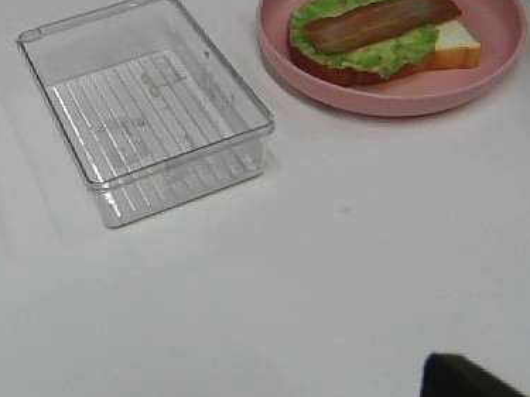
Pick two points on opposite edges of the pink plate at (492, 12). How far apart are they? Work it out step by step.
True size: about 20.5 cm
Edges: (257, 31), (525, 31)
Size in pixels = 525 - 257 = 268 px
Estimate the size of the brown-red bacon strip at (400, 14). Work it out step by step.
True size: about 12.3 cm
Edges: (309, 41), (450, 0)
Size in pixels = sqrt((450 - 309)^2 + (41 - 0)^2) = 147 px
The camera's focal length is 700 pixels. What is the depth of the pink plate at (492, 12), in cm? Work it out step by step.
Depth = focal length * true size / size in pixels = 700 * 20.5 / 268 = 53.5 cm
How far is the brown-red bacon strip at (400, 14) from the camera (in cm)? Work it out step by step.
Depth = focal length * true size / size in pixels = 700 * 12.3 / 147 = 58.6 cm
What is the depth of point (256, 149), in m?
0.47
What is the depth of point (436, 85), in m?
0.54
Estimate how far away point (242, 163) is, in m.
0.48
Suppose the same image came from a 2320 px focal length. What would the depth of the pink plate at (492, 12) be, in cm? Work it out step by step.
Depth = focal length * true size / size in pixels = 2320 * 20.5 / 268 = 177.5 cm
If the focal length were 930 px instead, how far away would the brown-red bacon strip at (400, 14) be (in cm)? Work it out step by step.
Depth = focal length * true size / size in pixels = 930 * 12.3 / 147 = 77.8 cm
